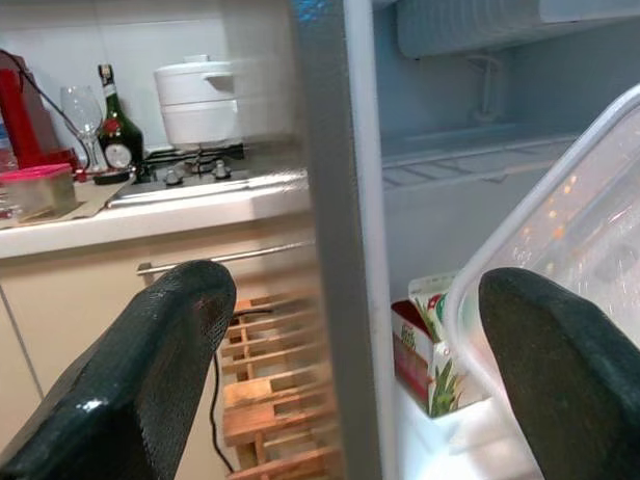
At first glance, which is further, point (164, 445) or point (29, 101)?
point (29, 101)

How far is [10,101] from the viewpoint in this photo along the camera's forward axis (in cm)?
83.2

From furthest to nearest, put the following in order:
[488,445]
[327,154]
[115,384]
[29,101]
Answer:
[29,101]
[488,445]
[327,154]
[115,384]

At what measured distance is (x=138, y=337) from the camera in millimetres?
64

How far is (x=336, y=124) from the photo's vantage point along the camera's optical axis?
0.186 m

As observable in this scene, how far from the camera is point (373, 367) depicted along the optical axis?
234 millimetres

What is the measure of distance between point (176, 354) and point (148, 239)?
611 millimetres

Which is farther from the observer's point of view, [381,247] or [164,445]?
[381,247]

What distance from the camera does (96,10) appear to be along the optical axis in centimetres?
95.5

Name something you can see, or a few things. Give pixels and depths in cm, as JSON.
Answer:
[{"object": "carton", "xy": [426, 342], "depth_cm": 32.9}]

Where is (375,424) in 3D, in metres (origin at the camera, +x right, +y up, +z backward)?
(0.033, -0.109, -0.247)

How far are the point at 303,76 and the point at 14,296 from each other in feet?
2.120

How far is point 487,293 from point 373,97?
121 millimetres

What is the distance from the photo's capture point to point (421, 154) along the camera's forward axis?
0.468m

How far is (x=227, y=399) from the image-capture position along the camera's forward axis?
45.9cm

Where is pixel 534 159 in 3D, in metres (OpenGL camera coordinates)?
(0.210, 0.078, -0.410)

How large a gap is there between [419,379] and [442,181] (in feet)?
0.548

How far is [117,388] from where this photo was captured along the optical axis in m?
0.057
